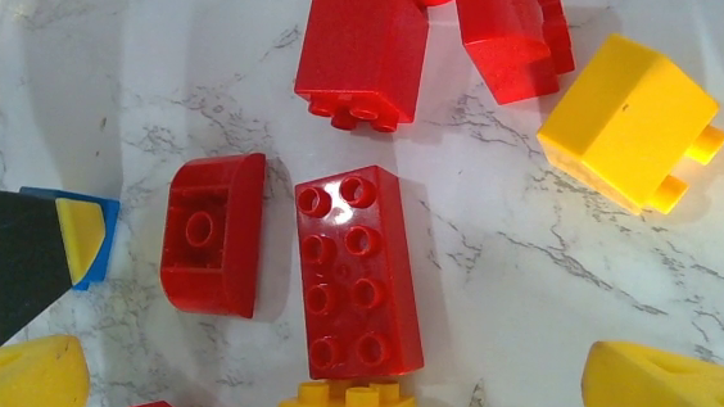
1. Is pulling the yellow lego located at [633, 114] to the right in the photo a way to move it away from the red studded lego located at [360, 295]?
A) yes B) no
A)
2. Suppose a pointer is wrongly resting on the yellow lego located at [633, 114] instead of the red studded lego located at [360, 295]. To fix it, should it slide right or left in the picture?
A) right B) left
B)
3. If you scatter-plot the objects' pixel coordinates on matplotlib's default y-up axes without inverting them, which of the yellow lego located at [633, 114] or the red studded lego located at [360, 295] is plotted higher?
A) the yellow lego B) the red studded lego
B)
